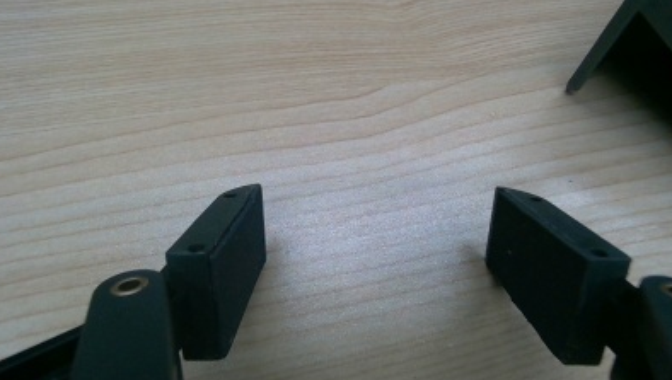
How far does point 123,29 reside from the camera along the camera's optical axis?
6.24 inches

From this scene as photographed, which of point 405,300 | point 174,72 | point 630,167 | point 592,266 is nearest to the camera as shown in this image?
point 592,266

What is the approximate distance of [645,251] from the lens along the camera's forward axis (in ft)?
0.357

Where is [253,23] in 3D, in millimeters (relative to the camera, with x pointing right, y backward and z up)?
(-36, -160, 72)

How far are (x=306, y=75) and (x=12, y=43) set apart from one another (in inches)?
4.86

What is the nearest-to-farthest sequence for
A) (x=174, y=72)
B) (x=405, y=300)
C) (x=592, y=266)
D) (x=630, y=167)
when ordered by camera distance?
(x=592, y=266) < (x=405, y=300) < (x=630, y=167) < (x=174, y=72)

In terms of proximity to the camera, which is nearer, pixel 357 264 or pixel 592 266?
pixel 592 266

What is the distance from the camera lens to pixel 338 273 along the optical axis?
10.7 centimetres

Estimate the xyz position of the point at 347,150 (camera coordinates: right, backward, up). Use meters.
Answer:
(0.004, -0.127, 0.013)

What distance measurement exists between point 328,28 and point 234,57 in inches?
1.64

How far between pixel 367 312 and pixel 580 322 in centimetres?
5.2

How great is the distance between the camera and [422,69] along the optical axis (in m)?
0.146

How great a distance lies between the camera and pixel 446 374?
94 mm

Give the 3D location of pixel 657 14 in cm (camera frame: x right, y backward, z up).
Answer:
(9.3, -10.5, 5.1)

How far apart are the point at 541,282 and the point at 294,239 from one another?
6.6 cm

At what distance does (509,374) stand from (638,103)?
0.377 ft

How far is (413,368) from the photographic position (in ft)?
0.310

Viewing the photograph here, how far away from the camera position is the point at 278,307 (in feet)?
0.336

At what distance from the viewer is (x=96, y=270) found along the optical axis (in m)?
0.108

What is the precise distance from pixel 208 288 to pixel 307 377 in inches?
1.80

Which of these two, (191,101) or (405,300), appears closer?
(405,300)

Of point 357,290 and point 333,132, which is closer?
point 357,290

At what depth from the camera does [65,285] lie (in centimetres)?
10.5
